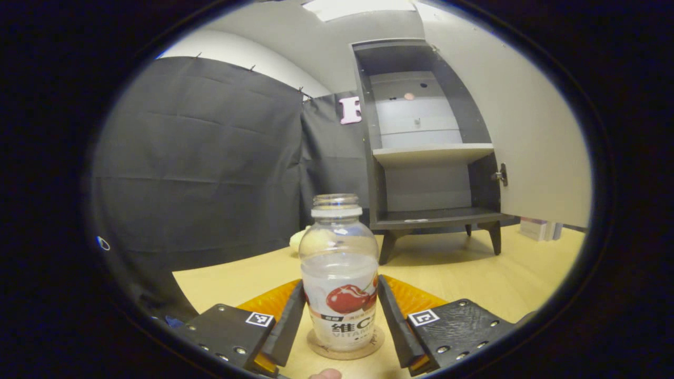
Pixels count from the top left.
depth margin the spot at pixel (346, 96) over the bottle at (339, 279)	122.0 cm
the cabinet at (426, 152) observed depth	38.1 cm
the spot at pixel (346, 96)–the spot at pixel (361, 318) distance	165.3 cm
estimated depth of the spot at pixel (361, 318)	9.6 cm
